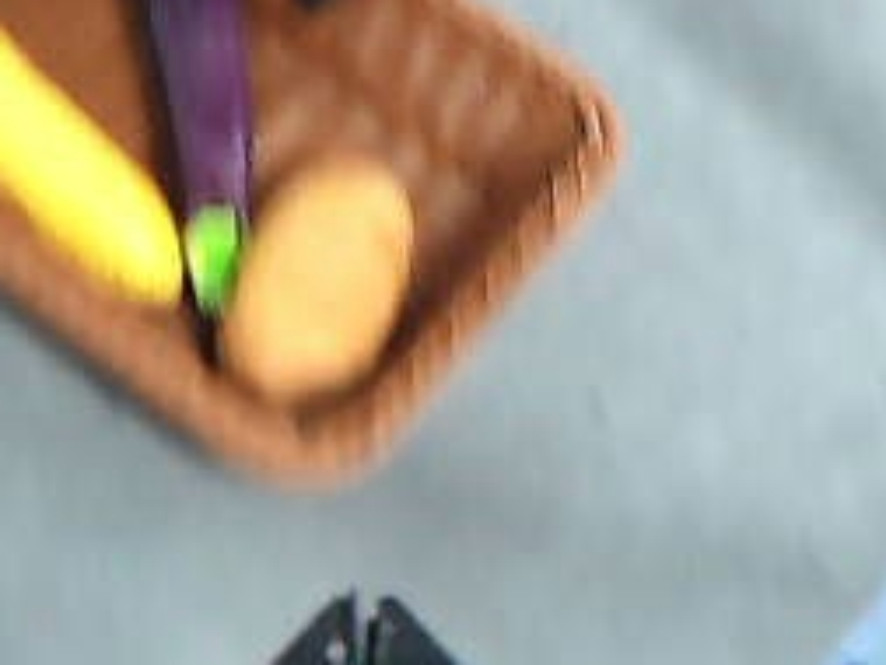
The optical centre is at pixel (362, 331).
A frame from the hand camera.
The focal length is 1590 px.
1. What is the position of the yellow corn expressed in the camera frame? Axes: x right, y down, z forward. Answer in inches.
(-4.7, -2.7, 22.7)
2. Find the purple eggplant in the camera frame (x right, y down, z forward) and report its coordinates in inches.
(-2.6, -4.1, 24.4)
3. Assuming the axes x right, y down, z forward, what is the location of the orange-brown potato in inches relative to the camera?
(-0.6, -0.7, 22.0)
